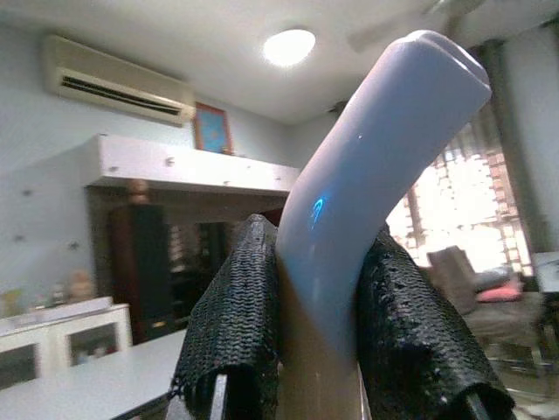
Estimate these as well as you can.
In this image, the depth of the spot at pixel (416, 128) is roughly 7.5 cm.
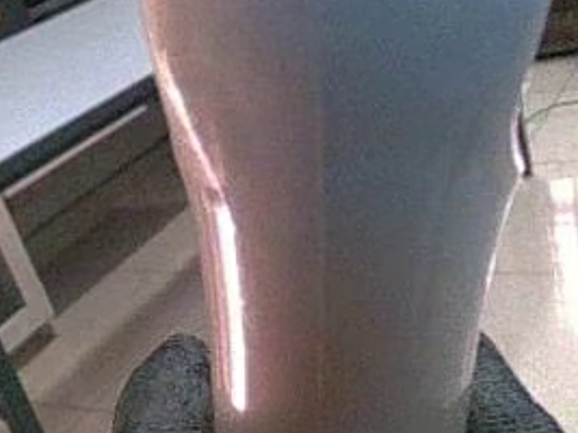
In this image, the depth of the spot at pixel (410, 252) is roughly 6.0 cm.
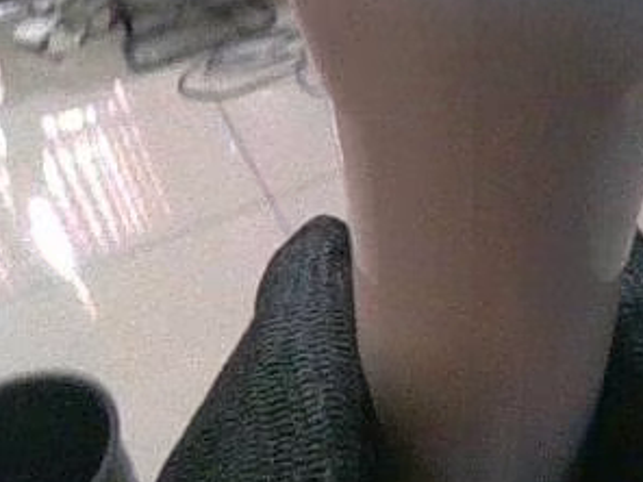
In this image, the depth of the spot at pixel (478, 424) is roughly 6.4 cm.
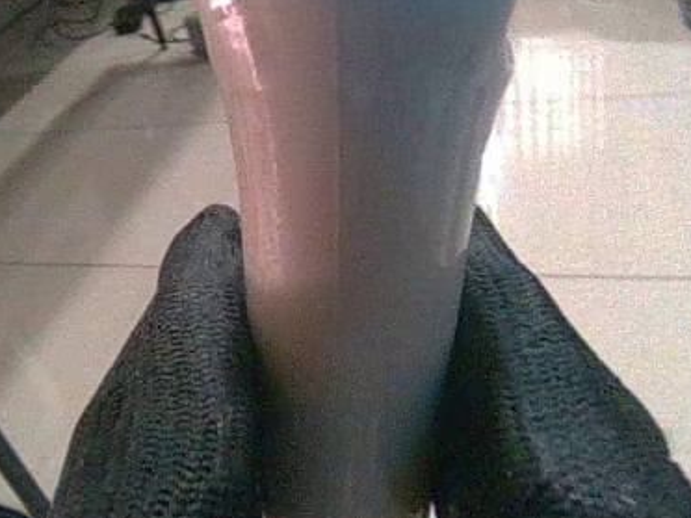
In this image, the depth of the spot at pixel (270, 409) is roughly 7.3 cm.
